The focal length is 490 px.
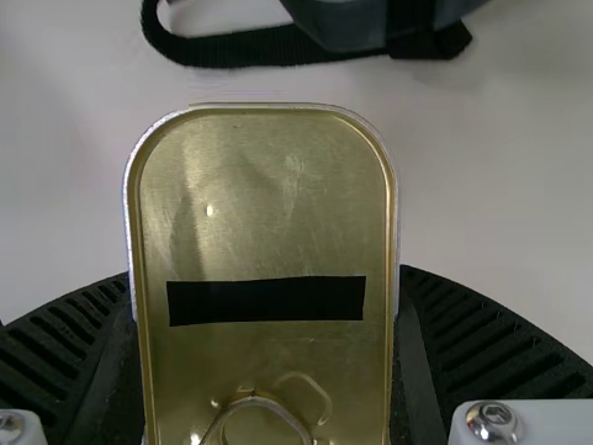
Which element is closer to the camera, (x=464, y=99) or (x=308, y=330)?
(x=308, y=330)

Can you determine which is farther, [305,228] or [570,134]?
[570,134]

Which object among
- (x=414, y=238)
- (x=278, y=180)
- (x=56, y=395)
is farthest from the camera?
(x=414, y=238)

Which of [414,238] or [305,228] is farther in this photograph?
[414,238]

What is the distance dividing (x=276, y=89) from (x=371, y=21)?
63 millimetres

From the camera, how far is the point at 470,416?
63mm

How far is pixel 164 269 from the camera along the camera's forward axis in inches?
3.89

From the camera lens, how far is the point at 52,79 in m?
0.280

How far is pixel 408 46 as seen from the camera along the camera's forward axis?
0.255 metres

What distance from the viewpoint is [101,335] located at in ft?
0.300

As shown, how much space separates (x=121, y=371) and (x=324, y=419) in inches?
1.71

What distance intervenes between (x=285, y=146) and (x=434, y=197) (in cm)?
18.8

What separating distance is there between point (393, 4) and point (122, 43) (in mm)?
152

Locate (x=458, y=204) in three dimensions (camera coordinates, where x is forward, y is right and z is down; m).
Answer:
(0.268, 0.090, -0.010)

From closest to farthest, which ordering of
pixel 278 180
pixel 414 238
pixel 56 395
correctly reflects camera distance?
pixel 56 395 < pixel 278 180 < pixel 414 238

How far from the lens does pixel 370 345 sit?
100 mm

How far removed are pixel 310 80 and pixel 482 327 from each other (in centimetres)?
21.4

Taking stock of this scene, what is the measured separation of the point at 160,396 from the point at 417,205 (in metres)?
0.198

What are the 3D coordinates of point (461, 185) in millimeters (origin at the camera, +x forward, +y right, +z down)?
(269, 92, -20)

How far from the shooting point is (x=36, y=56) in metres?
0.281

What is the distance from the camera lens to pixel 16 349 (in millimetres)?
83

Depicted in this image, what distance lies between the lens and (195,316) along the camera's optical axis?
10.0 cm

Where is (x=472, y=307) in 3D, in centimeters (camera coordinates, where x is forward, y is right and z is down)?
(9.7, 3.6, 1.7)
